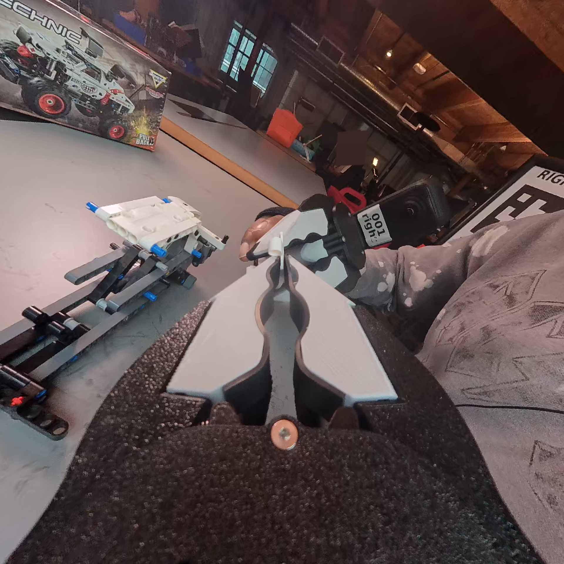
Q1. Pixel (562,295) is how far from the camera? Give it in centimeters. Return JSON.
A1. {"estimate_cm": 20.7}

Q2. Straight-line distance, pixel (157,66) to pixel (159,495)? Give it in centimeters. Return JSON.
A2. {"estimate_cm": 57.0}

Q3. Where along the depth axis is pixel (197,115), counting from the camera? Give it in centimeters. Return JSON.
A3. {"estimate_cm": 87.8}

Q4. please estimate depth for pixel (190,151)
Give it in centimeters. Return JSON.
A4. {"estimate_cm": 62.2}

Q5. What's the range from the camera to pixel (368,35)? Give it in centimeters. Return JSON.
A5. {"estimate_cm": 408.9}

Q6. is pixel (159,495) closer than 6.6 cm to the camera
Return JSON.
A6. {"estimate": true}

